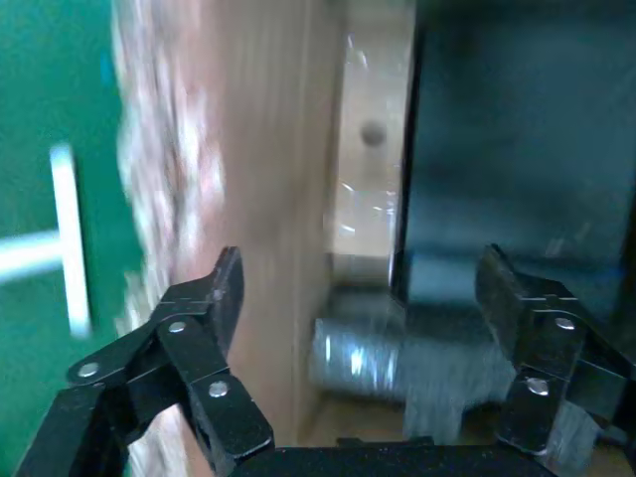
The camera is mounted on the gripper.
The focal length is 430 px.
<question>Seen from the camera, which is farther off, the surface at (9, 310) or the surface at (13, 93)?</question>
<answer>the surface at (9, 310)</answer>
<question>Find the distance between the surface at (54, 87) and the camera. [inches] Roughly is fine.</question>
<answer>16 in</answer>
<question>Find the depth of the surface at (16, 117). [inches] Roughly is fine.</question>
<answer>17 in</answer>
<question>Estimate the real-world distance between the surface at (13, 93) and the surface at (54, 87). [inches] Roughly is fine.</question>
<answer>2 in</answer>
